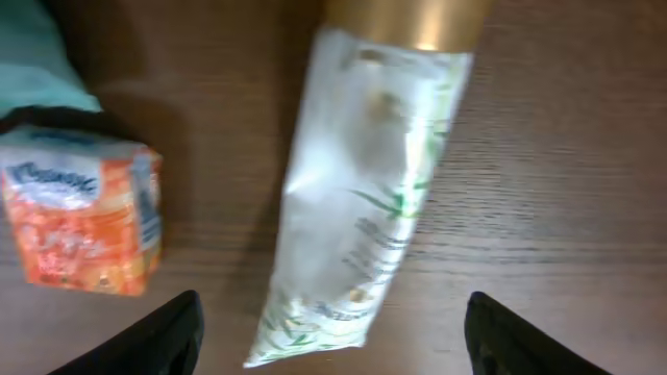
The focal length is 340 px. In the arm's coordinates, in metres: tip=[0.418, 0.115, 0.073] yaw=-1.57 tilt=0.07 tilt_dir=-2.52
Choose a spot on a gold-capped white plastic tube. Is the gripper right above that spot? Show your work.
Gold-capped white plastic tube: at (364, 209)
Spot straight below the gripper: (326, 215)
Error right in the picture ≈ 0.014 m
Error up in the picture ≈ 0.006 m
Picture right, in the arm's axes = (cos(yaw), sin(yaw)) = (cos(-1.57), sin(-1.57)) = (0.001, -1.000)
Picture up, in the arm's axes = (-sin(yaw), cos(yaw)) = (1.000, 0.001)
Move = error right × picture right + error up × picture up = 0.014 × (0.001, -1.000) + 0.006 × (1.000, 0.001) = (0.006, -0.014) m
New position = tip + move = (0.418, 0.115) + (0.006, -0.014) = (0.424, 0.101) m
Length of the move = √(0.006² + (-0.014)²) = 0.015 m
Lined up (within 0.02 m)? 0.015 < 0.02, so yes
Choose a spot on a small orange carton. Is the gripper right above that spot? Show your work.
Small orange carton: at (83, 220)
Spot straight below the gripper: (326, 215)
Error right in the picture ≈ -0.104 m
Error up in the picture ≈ -0.006 m
Picture right, in the arm's axes = (cos(yaw), sin(yaw)) = (cos(-1.57), sin(-1.57)) = (0.001, -1.000)
Picture up, in the arm's axes = (-sin(yaw), cos(yaw)) = (1.000, 0.001)
Move = error right × picture right + error up × picture up = -0.104 × (0.001, -1.000) + (-0.006) × (1.000, 0.001) = (-0.006, 0.104) m
New position = tip + move = (0.418, 0.115) + (-0.006, 0.104) = (0.412, 0.219) m
Length of the move = √((-0.006)² + 0.104²) = 0.104 m
Lined up (within 0.02 m)? 0.104 ≥ 0.02, so no
